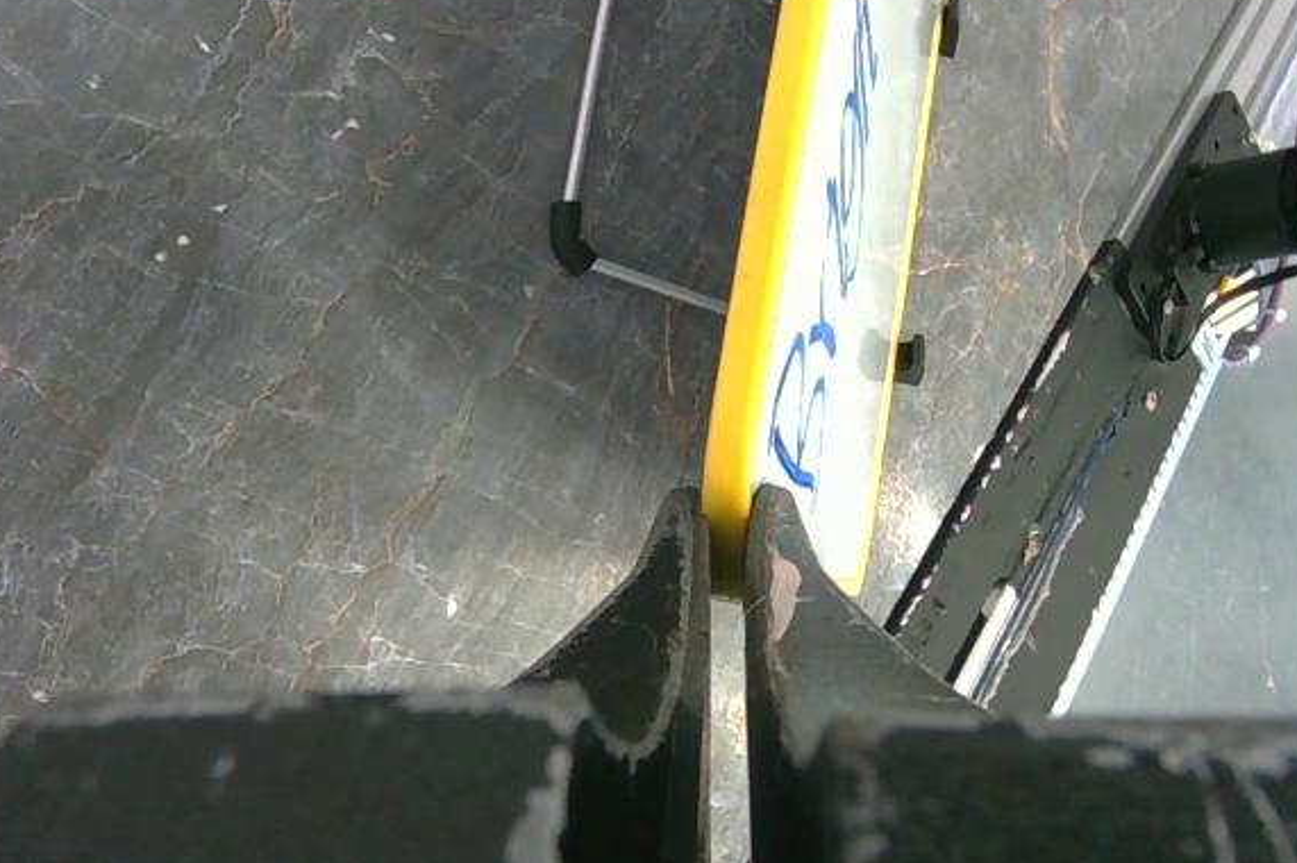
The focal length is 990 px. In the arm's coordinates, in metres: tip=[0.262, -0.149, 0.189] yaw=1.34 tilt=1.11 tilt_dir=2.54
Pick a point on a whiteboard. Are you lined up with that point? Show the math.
Whiteboard: pixel (787, 309)
Spot straight below the gripper: (381, 501)
Gap right in the picture ≈ -0.003 m
Gap up in the picture ≈ 0.028 m
Picture right, in the arm's axes = (cos(yaw), sin(yaw)) = (cos(1.34), sin(1.34)) = (0.229, 0.973)
Picture up, in the arm's axes = (-sin(yaw), cos(yaw)) = (-0.973, 0.229)
Move = gap right · picture right + gap up · picture up = -0.003 · (0.229, 0.973) + 0.028 · (-0.973, 0.229) = (-0.028, 0.003) m
Target = tip + move = (0.262, -0.149) + (-0.028, 0.003) = (0.234, -0.146) m
Length of the move = √((-0.028)² + 0.003²) = 0.028 m
Lined up (within 0.02 m)? 0.028 ≥ 0.02, so no
